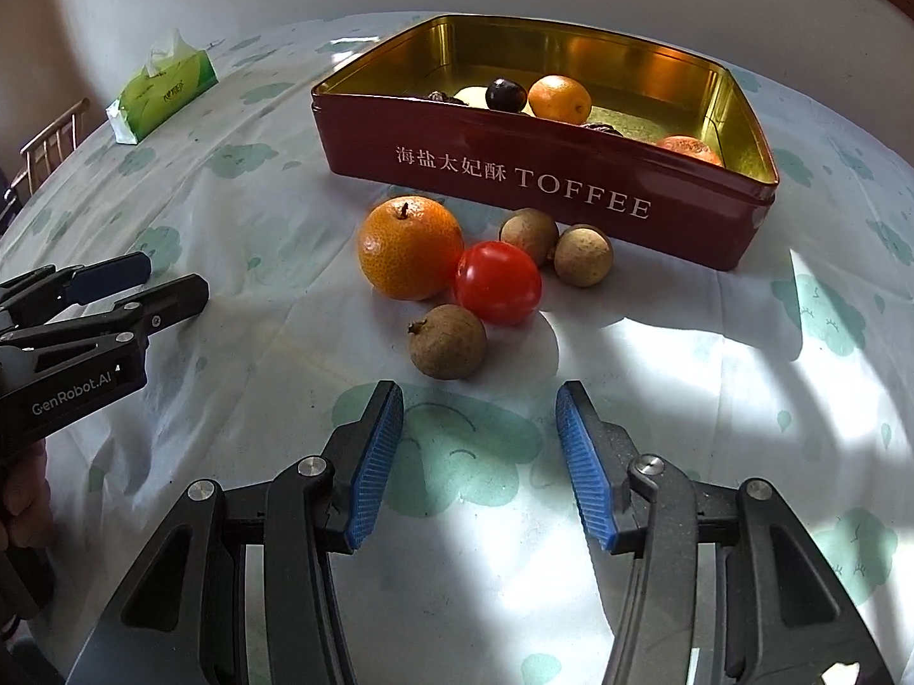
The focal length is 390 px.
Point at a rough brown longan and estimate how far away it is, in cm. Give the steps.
Pixel: (446, 342)
Edge pixels: (408, 342), (487, 342)
Apparent span = 487 - 408 = 79 px
Physical span: about 2.5 cm
Distance from the camera = focal length * physical span / apparent span = 390 * 2.5 / 79 = 12.3 cm
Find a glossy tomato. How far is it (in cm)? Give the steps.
Pixel: (498, 281)
Edge pixels: (457, 269), (540, 297)
Apparent span = sqrt((540 - 457)^2 + (297 - 269)^2) = 88 px
Physical span: about 3.0 cm
Distance from the camera = focal length * physical span / apparent span = 390 * 3.0 / 88 = 13.3 cm
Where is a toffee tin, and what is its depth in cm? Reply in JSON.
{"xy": [543, 177], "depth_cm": 16.3}
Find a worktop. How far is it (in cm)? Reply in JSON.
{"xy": [764, 431], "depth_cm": 11.2}
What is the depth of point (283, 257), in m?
0.171
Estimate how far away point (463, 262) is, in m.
0.135
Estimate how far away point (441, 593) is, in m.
0.089
